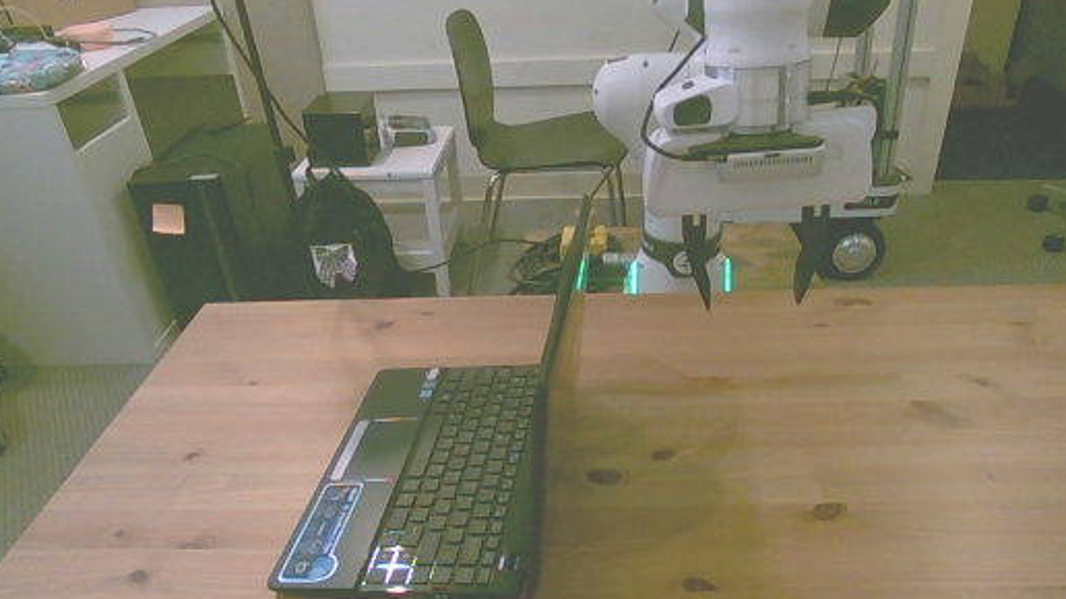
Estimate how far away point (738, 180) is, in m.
0.703
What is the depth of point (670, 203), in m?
0.713
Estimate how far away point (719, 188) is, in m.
0.706
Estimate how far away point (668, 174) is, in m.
0.701
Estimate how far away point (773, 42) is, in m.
0.628
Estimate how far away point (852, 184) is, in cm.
70.2
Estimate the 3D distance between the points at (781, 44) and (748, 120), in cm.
6.1
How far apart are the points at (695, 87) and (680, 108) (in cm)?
3.3
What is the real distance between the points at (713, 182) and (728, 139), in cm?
3.9
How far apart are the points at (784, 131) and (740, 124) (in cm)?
4.3
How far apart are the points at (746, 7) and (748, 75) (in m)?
0.050
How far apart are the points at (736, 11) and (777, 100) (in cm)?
7.5
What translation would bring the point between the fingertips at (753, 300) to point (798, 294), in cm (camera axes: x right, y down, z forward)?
3.9, -0.5, -1.6
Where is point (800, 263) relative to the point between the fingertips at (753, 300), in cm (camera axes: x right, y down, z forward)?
3.7, -3.2, -3.1
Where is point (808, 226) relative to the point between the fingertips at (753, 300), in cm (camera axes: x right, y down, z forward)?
3.9, -6.3, -4.8
